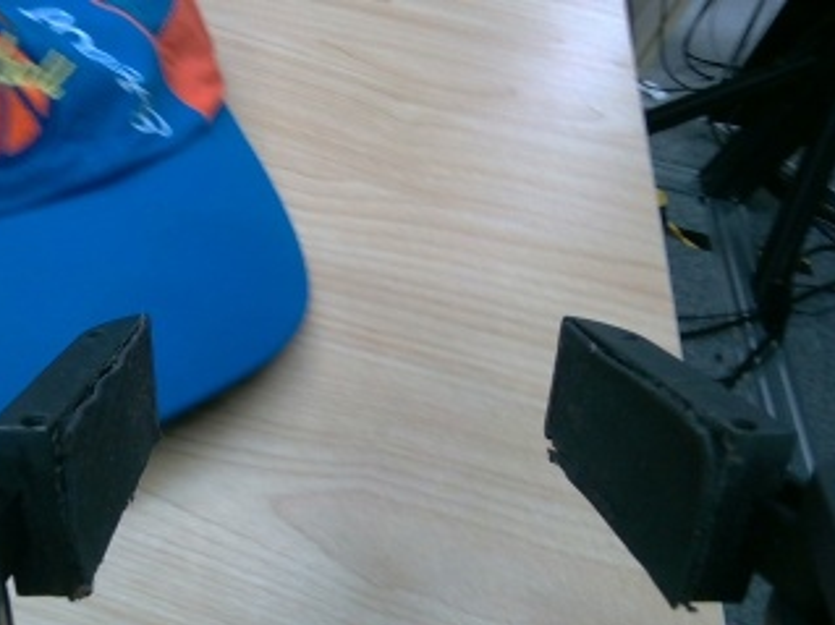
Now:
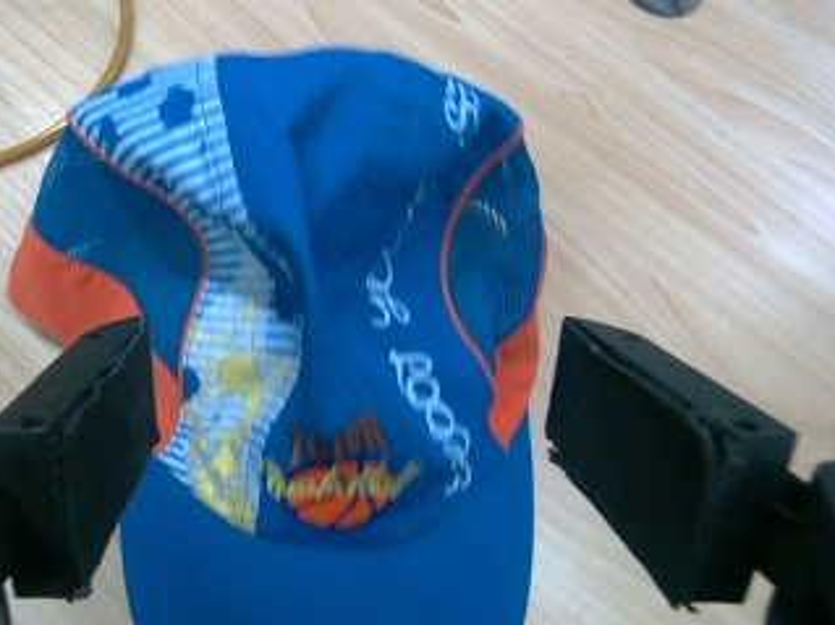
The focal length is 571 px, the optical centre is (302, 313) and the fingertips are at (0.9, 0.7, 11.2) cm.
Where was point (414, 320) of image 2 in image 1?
out of view
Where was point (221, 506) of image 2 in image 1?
out of view
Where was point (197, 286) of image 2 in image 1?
out of view
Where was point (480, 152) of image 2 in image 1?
out of view
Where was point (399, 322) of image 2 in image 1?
out of view
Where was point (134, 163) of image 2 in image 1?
out of view
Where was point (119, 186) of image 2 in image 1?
out of view
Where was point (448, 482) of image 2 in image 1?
[135, 118]
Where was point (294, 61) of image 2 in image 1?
out of view
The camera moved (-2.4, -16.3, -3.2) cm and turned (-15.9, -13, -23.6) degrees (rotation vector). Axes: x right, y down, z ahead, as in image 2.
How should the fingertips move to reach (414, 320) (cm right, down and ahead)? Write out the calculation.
Match in image 1: out of view, so can't triangulate
Estimated depth: about 17.9 cm
Right of the camera = (x - centre x) * depth / focal length = (414 - 302) * 17.9 / 571 = 3.5 cm
Down from the camera = (y - centre y) * depth / focal length = (320 - 313) * 17.9 / 571 = 0.2 cm
From the fingertips = (right, down, depth) - fingertips = (3.5, 0.2, 17.9) - (0.9, 0.7, 11.2) = (2.6, -0.5, 6.7) cm
Between the fingers? no
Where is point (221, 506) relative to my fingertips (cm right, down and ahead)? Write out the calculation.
Match in image 1: out of view, so can't triangulate
Estimated depth: about 18.2 cm
Right of the camera = (x - centre x) * depth / focal length = (221 - 302) * 18.2 / 571 = -2.6 cm
Down from the camera = (y - centre y) * depth / focal length = (506 - 313) * 18.2 / 571 = 6.2 cm
From the fingertips = (right, down, depth) - fingertips = (-2.6, 6.2, 18.2) - (0.9, 0.7, 11.2) = (-3.5, 5.5, 7.0) cm
Between the fingers? no
